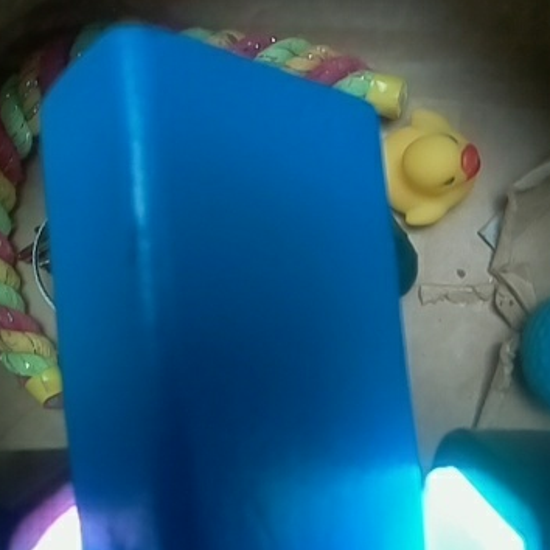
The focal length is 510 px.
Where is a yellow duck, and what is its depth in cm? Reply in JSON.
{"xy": [432, 163], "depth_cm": 14.4}
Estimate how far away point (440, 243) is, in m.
0.172
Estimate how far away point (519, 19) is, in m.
0.150
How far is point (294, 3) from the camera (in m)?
0.158
